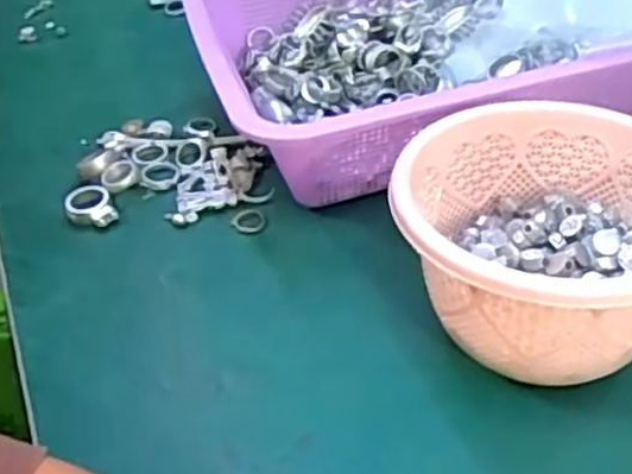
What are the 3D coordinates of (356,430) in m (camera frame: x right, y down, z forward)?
(0.020, 0.089, 0.379)

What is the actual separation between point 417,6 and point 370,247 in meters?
0.226

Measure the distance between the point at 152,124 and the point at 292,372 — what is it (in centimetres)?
22.9

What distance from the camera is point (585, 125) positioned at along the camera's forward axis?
0.408 meters

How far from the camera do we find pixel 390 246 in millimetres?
452

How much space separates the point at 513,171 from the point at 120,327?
0.224m

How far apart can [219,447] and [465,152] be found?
0.615 ft

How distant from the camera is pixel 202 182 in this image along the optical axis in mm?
518

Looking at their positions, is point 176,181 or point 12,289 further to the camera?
point 176,181

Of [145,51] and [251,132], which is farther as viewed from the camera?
[145,51]

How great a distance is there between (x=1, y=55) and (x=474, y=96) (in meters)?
0.419

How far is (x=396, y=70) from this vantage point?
55.2 cm

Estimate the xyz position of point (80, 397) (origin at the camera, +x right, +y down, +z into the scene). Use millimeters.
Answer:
(-112, 76, 410)

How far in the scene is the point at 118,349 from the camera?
424 mm

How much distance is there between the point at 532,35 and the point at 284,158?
0.684 ft

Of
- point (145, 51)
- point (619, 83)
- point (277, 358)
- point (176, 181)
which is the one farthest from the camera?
point (145, 51)

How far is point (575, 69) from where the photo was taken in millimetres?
443

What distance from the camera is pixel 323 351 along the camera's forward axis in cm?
40.9

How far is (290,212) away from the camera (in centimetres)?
49.7

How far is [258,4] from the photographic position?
22.37 inches

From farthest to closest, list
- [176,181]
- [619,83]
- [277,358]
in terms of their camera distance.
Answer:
[176,181] → [619,83] → [277,358]

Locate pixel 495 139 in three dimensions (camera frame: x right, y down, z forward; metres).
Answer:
(0.096, -0.052, 0.418)
